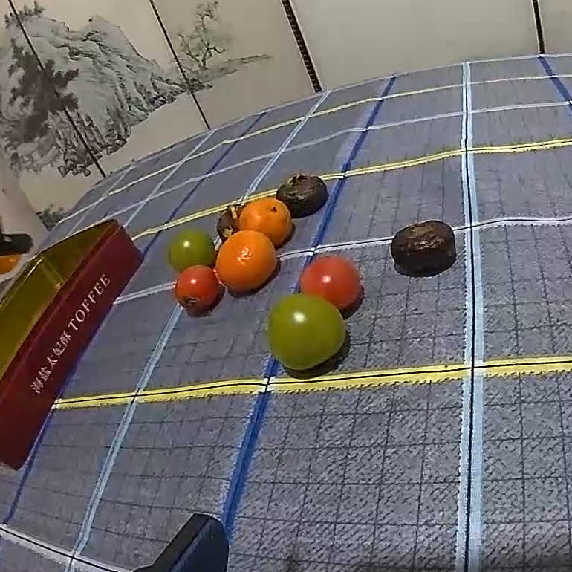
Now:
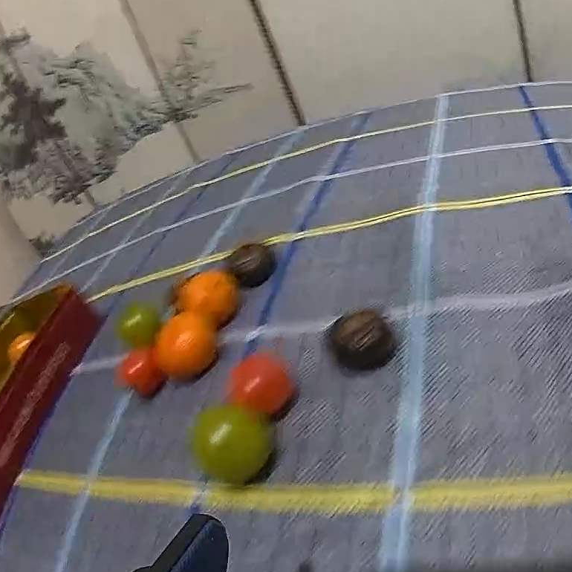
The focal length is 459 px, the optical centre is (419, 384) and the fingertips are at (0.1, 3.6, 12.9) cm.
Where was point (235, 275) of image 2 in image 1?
[288, 204]
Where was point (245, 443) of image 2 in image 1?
[325, 326]
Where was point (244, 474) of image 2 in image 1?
[317, 361]
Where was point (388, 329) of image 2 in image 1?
[450, 237]
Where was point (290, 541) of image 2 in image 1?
[367, 417]
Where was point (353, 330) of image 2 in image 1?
[419, 236]
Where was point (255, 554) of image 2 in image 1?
[332, 432]
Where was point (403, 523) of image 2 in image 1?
[477, 392]
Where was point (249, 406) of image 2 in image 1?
[324, 299]
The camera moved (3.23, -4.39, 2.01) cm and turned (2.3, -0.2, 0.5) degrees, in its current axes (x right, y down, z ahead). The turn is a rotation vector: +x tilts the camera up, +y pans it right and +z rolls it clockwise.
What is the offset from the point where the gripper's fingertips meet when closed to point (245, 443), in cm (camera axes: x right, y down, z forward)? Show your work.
Same point in image 1: (325, 326)
Lens distortion: small
Corrected for the turn = (325, 326) rotated by (-2.3, 0.2, -0.5) degrees = (327, 345)
Disparity in y = 345 - 443 = -98 px
Pixels from centre = 345 - 384 = -39 px
Depth = (focal length * move down - pixels from centre * move ahead) / disparity = (459 * (-4.39) - (-39) * 2.01) / (-98) = (-2015.01 - (-78.39)) / (-98) = -1936.62 / (-98) = 19.8 cm
Right of the camera ~ -8.0 cm
Down from the camera ~ 2.7 cm
From the fingertips = (right, down, depth) - fingertips = (-8.0, 2.7, 19.8) - (0.1, 3.6, 12.9) = (-8.1, -0.9, 6.9) cm
Between the fingers? no
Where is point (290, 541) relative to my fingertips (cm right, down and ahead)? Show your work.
Same point in image 1: (367, 417)
Lens distortion: too large to triangulate
Depth ~ 18.0 cm
Right of the camera ~ -5.5 cm
Down from the camera ~ 6.6 cm
From the fingertips = (right, down, depth) - fingertips = (-5.5, 6.6, 18.0) - (0.1, 3.6, 12.9) = (-5.6, 3.0, 5.1) cm
Between the fingers? no
